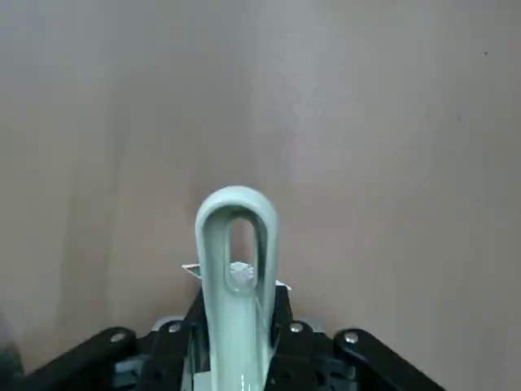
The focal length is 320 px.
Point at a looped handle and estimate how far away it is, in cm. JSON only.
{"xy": [238, 307], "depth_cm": 14.3}
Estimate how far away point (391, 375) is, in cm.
8.5
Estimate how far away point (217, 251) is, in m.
0.133
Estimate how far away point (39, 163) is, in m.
0.243
